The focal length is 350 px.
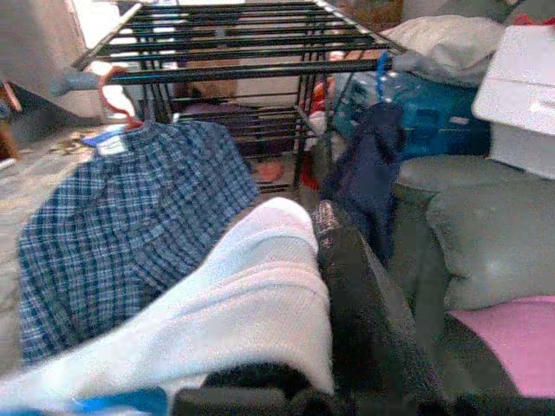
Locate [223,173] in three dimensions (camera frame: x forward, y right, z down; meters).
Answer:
(0.660, -0.102, -0.057)

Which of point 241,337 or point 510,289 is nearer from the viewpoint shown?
point 241,337

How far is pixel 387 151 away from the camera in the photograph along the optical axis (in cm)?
56.0

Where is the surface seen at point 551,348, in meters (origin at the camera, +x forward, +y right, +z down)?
(0.527, 0.416, 0.220)

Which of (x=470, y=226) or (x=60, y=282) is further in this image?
(x=470, y=226)

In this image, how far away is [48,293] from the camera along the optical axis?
19.56 inches

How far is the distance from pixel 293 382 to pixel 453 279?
2.143 feet

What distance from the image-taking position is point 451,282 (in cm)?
63.5

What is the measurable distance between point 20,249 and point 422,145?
35.21 inches

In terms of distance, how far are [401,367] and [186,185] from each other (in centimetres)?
57.2

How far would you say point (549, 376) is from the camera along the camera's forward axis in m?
0.490

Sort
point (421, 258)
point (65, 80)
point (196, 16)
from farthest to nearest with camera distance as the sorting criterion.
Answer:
point (196, 16) > point (421, 258) > point (65, 80)

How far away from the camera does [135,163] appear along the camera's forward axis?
0.539 metres

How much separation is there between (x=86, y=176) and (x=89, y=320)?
0.221 metres

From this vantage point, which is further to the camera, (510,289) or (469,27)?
(469,27)

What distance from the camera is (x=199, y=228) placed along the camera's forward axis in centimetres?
64.0

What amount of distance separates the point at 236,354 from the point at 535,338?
0.651m

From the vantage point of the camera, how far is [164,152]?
0.568m

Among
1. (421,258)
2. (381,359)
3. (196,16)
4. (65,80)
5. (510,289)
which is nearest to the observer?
(381,359)

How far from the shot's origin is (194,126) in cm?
60.2

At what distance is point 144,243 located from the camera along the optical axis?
56.5cm

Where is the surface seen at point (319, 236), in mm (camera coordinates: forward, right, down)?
(83, 10, 8)

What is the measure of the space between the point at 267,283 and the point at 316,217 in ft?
0.082
